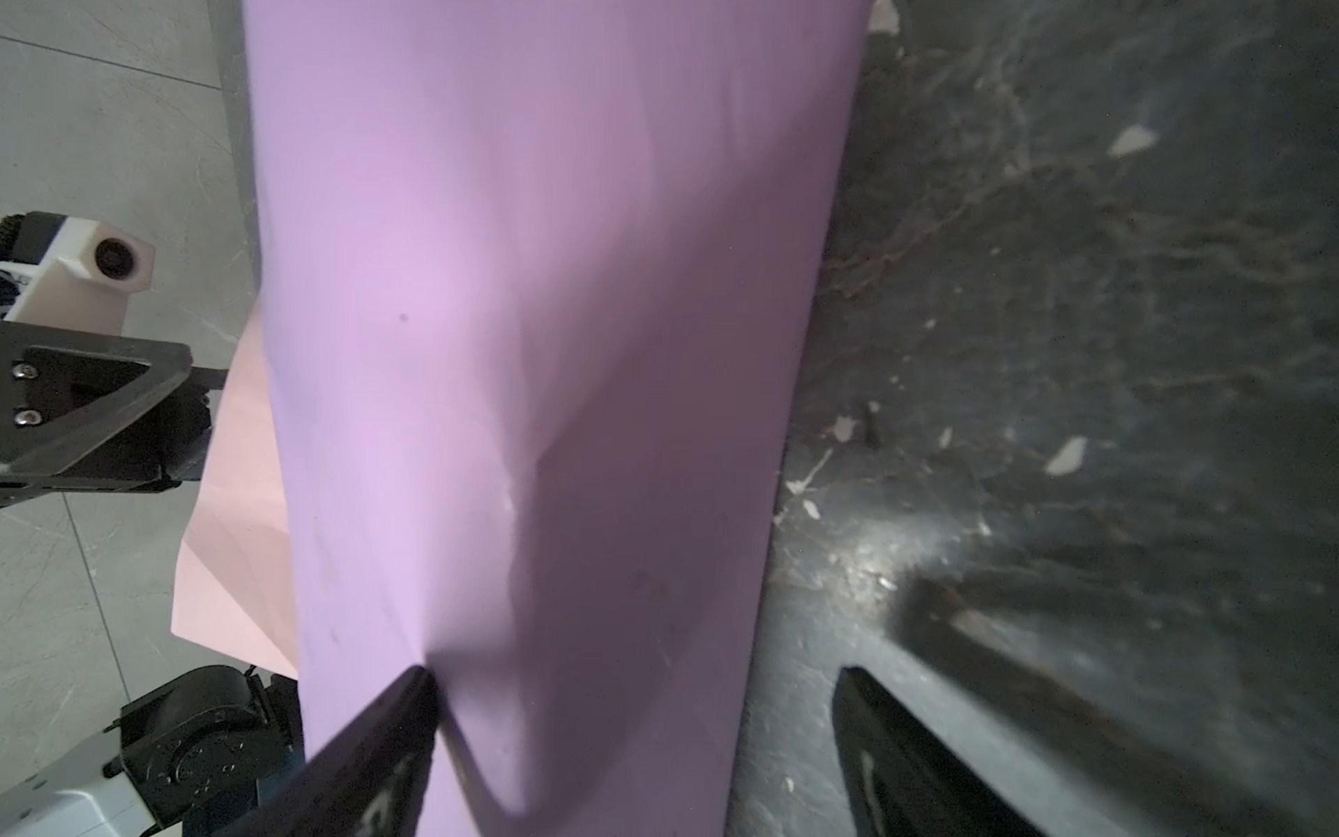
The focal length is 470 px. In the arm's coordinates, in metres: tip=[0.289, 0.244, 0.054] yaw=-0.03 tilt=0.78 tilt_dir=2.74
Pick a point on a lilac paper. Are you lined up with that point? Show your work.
Lilac paper: at (546, 184)
Where the gripper would land if it went straight down: (741, 596)
Error right in the image ~ 0.011 m (as if seen from straight overhead; perspective puts the point's pixel left of the landing spot)
Error up in the image ~ 0.081 m
Image right, in the arm's axes = (cos(yaw), sin(yaw)) = (cos(-0.03), sin(-0.03)) = (1.000, -0.030)
Image up, in the arm's axes = (-sin(yaw), cos(yaw)) = (0.030, 1.000)
Move = error right * image right + error up * image up = 0.011 * (1.000, -0.030) + 0.081 * (0.030, 1.000) = (0.013, 0.081) m
Goal = tip + move = (0.289, 0.244) + (0.013, 0.081) = (0.302, 0.325) m
Length of the move = sqrt(0.013**2 + 0.081**2) = 0.082 m
Lined up (within 0.02 m)? 0.082 >= 0.02, so no
